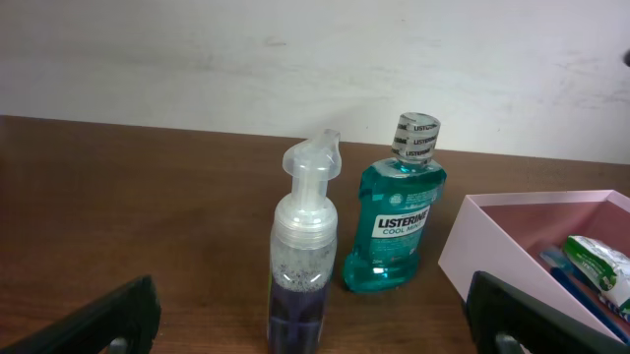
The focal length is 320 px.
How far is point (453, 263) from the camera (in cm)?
32.8
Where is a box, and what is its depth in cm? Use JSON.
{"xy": [493, 236], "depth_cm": 26.9}
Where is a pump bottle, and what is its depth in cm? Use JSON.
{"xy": [299, 265], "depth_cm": 19.2}
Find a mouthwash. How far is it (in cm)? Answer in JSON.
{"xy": [396, 221], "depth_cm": 26.6}
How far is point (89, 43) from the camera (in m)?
0.534
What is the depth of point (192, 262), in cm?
32.8
